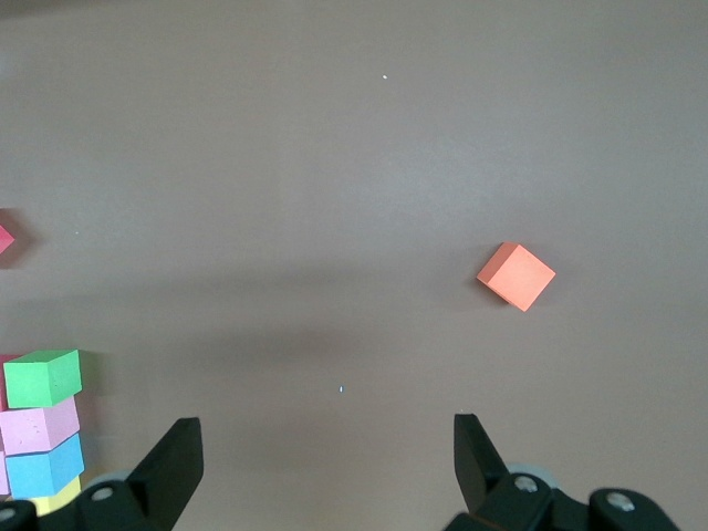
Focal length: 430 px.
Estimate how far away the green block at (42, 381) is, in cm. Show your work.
Physical span: about 8.1 cm
Edge pixels: (40, 350), (45, 407)
Span in pixels = sqrt((45 - 40)^2 + (407 - 350)^2) = 57 px
Distance = focal length * physical span / span in pixels = 430 * 8.1 / 57 = 61.1 cm
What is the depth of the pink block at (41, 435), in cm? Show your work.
Physical span: about 6.0 cm
Edge pixels: (35, 408), (45, 452)
Span in pixels = sqrt((45 - 35)^2 + (452 - 408)^2) = 45 px
Distance = focal length * physical span / span in pixels = 430 * 6.0 / 45 = 57.3 cm
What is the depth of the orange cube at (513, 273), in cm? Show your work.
Physical span: about 7.3 cm
Edge pixels: (492, 257), (539, 293)
Span in pixels = sqrt((539 - 492)^2 + (293 - 257)^2) = 59 px
Distance = focal length * physical span / span in pixels = 430 * 7.3 / 59 = 53.2 cm
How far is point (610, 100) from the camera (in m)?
0.555
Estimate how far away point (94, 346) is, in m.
0.614
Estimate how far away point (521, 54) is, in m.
0.554
